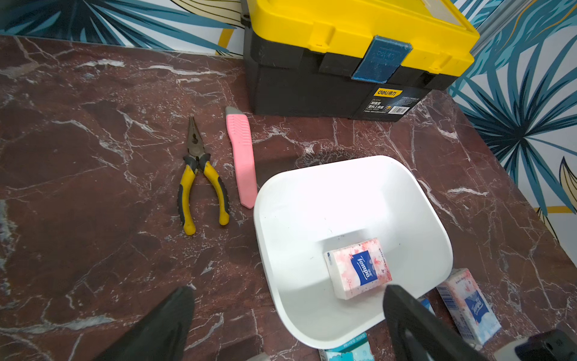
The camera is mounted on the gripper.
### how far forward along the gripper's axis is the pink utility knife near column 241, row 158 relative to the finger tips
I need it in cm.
20.9 centimeters.

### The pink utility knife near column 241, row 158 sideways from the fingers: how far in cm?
Left: 6.6 centimeters.

